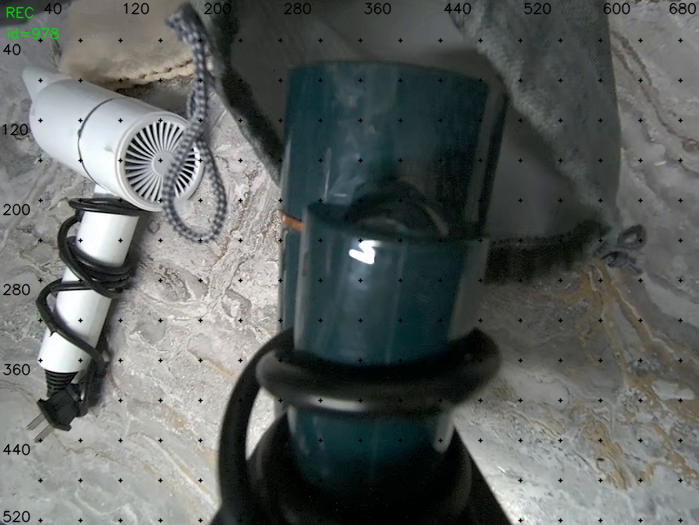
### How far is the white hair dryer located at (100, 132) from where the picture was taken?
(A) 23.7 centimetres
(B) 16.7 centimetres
(A)

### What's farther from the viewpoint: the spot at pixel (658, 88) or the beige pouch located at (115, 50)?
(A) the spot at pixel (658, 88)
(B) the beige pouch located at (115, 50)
(B)

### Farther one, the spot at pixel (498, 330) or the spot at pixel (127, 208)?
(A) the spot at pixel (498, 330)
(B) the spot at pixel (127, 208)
(B)

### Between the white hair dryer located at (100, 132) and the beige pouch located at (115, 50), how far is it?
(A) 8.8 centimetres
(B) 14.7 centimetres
(B)

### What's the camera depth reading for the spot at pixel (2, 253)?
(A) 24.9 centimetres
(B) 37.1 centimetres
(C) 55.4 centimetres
(B)

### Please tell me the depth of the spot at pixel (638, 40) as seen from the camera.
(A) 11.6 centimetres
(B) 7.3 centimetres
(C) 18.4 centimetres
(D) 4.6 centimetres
(C)

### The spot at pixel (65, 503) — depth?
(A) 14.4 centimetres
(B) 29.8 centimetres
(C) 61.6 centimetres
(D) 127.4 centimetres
(B)

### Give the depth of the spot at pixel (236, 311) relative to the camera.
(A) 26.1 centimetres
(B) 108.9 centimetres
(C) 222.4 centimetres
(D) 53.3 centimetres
(A)

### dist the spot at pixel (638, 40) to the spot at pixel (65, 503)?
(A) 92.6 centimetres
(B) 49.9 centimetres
(B)

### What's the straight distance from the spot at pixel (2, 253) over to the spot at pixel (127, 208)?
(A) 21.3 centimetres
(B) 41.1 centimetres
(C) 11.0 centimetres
(A)

